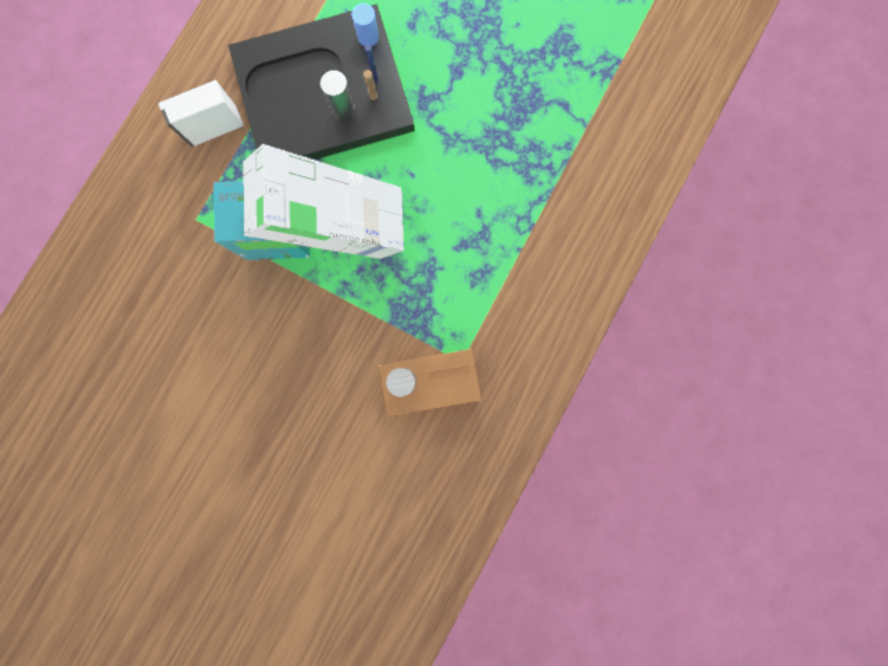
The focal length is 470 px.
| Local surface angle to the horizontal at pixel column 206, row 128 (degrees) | 90 |
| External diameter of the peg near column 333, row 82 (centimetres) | 2.5 |
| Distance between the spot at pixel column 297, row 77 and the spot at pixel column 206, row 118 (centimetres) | 10.9 |
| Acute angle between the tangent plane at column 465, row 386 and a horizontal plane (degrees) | 0 |
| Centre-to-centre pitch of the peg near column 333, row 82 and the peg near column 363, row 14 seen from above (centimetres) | 9.0 |
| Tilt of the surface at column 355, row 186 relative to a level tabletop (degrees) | 44 |
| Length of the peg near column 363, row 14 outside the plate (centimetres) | 3.3 |
